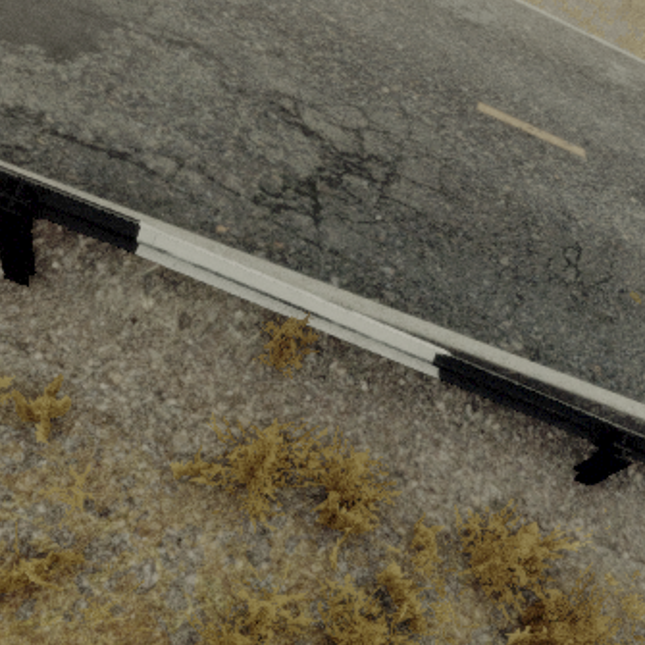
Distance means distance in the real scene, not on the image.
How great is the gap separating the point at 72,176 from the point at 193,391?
2177 mm

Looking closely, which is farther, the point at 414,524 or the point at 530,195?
the point at 530,195

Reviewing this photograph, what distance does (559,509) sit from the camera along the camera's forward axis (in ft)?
16.6

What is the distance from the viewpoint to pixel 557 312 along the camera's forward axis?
20.5ft

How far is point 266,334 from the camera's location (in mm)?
5258

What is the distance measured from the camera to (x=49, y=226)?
5.25m

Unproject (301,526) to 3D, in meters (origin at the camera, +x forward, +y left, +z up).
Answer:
(4.33, 0.15, -1.50)

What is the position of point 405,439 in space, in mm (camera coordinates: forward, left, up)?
(5042, -698, -1005)

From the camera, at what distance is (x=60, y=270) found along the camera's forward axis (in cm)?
505

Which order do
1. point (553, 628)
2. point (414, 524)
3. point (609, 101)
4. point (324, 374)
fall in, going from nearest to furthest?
point (553, 628), point (414, 524), point (324, 374), point (609, 101)

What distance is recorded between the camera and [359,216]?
20.3 feet

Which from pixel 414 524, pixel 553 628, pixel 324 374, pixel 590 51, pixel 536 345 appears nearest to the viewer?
pixel 553 628

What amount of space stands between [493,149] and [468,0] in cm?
344

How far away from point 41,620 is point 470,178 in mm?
5872

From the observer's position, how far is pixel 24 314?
4745 mm

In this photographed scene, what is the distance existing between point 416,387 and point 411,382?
2.9 inches

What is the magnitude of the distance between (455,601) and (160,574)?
84.2 inches

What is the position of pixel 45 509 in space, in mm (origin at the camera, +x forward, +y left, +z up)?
(3923, 1795, -1231)

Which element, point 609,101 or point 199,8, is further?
point 609,101

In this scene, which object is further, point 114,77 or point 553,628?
point 114,77

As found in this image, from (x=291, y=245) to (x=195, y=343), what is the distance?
1.34 meters

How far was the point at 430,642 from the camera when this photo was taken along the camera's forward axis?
4070mm

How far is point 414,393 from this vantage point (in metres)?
5.34
